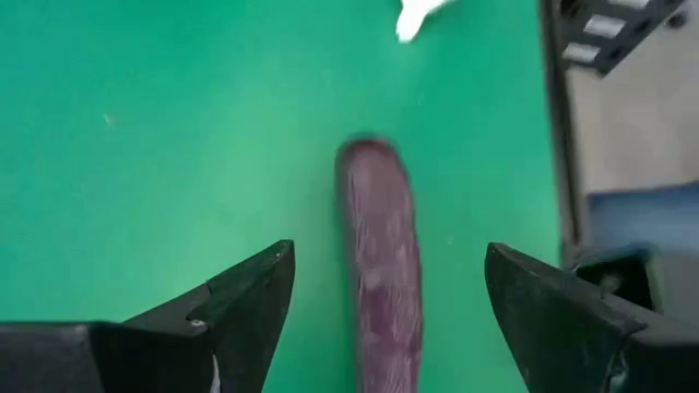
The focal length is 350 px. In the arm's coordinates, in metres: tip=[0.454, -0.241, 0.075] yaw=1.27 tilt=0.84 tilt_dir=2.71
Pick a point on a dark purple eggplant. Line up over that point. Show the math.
Dark purple eggplant: pixel (375, 195)
Going straight down, the gripper lands at: (360, 297)
Offset right in the picture ≈ 0.007 m
Offset up in the picture ≈ 0.046 m
Picture right, in the arm's axes = (cos(yaw), sin(yaw)) = (cos(1.27), sin(1.27)) = (0.296, 0.955)
Picture up, in the arm's axes = (-sin(yaw), cos(yaw)) = (-0.955, 0.296)
Move = offset right × picture right + offset up × picture up = 0.007 × (0.296, 0.955) + 0.046 × (-0.955, 0.296) = (-0.042, 0.020) m
Goal = tip + move = (0.454, -0.241) + (-0.042, 0.020) = (0.412, -0.221) m
Length of the move = √((-0.042)² + 0.020²) = 0.047 m
Already lined up (within 0.02 m)? 0.047 ≥ 0.02, so no
